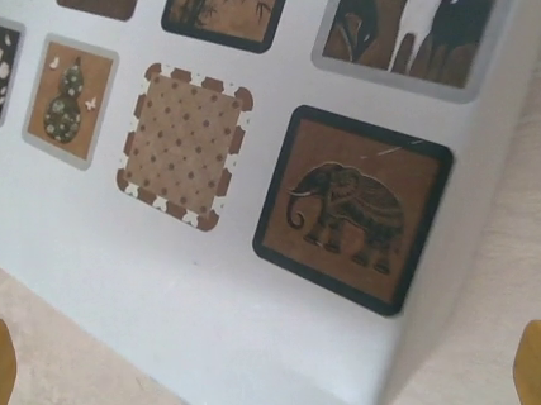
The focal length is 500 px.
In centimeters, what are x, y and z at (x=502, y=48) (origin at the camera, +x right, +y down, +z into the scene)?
(4.8, -3.2, 10.1)

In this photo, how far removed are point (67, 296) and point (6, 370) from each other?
66mm

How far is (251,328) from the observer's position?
0.127 meters

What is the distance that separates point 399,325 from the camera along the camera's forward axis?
111 mm

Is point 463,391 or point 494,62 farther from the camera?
point 463,391

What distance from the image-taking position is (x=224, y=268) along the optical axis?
5.15 inches

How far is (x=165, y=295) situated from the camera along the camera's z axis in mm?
141

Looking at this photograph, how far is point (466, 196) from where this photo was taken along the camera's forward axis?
0.403 feet

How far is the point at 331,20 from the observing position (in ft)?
0.381

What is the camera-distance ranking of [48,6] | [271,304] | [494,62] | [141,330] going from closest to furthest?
1. [494,62]
2. [271,304]
3. [141,330]
4. [48,6]

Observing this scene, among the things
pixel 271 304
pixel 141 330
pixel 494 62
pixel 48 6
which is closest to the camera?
pixel 494 62

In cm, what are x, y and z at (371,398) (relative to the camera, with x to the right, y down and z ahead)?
(2.2, 4.3, 11.3)

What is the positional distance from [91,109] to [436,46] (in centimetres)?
10.5

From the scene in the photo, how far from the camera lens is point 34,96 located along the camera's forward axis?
17.0 cm

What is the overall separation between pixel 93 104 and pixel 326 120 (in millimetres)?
80

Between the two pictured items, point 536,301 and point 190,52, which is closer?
point 190,52

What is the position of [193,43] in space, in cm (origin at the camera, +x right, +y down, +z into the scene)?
(-2.2, -4.4, 13.6)

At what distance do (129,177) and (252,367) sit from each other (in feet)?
0.211

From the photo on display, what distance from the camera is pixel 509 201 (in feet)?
0.576

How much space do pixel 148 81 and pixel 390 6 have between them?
72 millimetres

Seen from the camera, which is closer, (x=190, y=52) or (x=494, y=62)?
(x=494, y=62)

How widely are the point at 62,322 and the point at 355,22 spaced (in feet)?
0.804

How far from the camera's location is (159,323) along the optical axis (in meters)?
0.142
